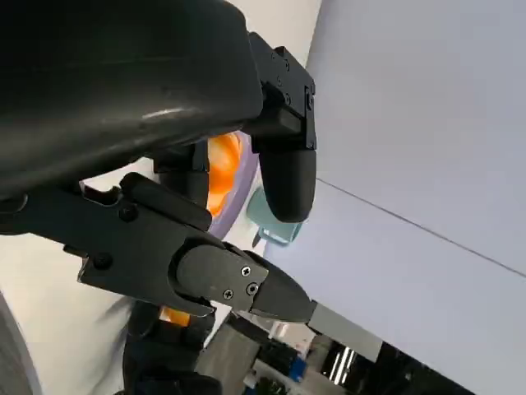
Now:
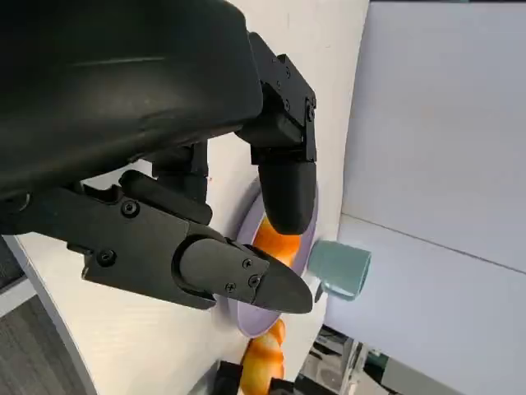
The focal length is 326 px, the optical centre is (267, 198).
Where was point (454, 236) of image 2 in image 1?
[385, 197]
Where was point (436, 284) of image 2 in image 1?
[364, 239]
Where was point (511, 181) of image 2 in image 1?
[441, 151]
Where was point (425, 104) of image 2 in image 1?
[378, 66]
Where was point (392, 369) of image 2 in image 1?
[319, 313]
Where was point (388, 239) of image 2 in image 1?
[327, 194]
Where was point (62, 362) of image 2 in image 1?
out of view
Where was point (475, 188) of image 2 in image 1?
[410, 154]
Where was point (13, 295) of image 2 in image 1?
out of view
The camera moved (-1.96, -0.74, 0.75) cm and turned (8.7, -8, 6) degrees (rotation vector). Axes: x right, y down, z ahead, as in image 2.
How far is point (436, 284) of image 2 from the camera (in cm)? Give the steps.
Same point in image 1: (364, 239)
Lens distortion: small
Corrected for the turn = (364, 239) rotated by (-8.7, 8, -6) degrees = (427, 280)
Parallax in x = 427 - 436 = -9 px, too small to triangulate
Estimated depth ≈ 65.7 cm
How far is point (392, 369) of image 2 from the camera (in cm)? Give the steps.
Same point in image 1: (319, 313)
Lens distortion: small
Corrected for the turn = (319, 313) rotated by (-8.7, 8, -6) degrees = (388, 368)
Parallax in x = 388 - 392 = -4 px, too small to triangulate
Estimated depth ≈ 165.4 cm
